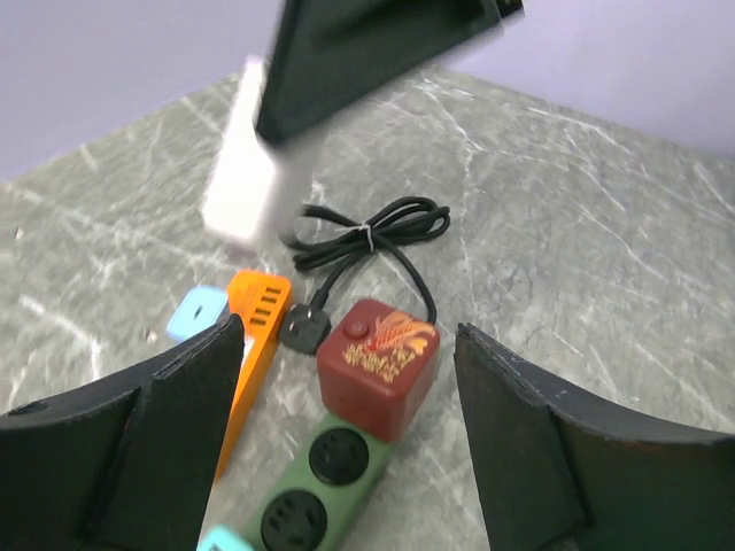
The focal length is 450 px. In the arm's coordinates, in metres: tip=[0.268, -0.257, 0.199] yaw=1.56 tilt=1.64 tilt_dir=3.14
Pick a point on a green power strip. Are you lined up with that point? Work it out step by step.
Green power strip: at (307, 513)
Going straight down, the gripper lands at: (351, 490)
Offset right in the image ~ -0.025 m
Offset up in the image ~ -0.014 m
Image right, in the arm's axes = (cos(yaw), sin(yaw)) = (cos(1.56), sin(1.56)) = (0.011, 1.000)
Image up, in the arm's axes = (-sin(yaw), cos(yaw)) = (-1.000, 0.011)
Move = offset right * image right + offset up * image up = -0.025 * (0.011, 1.000) + (-0.014) * (-1.000, 0.011) = (0.014, -0.025) m
Target = tip + move = (0.268, -0.257) + (0.014, -0.025) = (0.282, -0.282) m
Length of the move = sqrt(0.014**2 + (-0.025)**2) = 0.029 m
Lined up (within 0.02 m)? 0.029 >= 0.02, so no
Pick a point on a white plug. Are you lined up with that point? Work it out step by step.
White plug: at (258, 188)
Going straight down, the gripper lands at: (351, 490)
Offset right in the image ~ -0.032 m
Offset up in the image ~ 0.040 m
Image right, in the arm's axes = (cos(yaw), sin(yaw)) = (cos(1.56), sin(1.56)) = (0.011, 1.000)
Image up, in the arm's axes = (-sin(yaw), cos(yaw)) = (-1.000, 0.011)
Move = offset right * image right + offset up * image up = -0.032 * (0.011, 1.000) + 0.040 * (-1.000, 0.011) = (-0.040, -0.032) m
Target = tip + move = (0.268, -0.257) + (-0.040, -0.032) = (0.228, -0.289) m
Length of the move = sqrt((-0.040)**2 + (-0.032)**2) = 0.051 m
Lined up (within 0.02 m)? 0.051 >= 0.02, so no
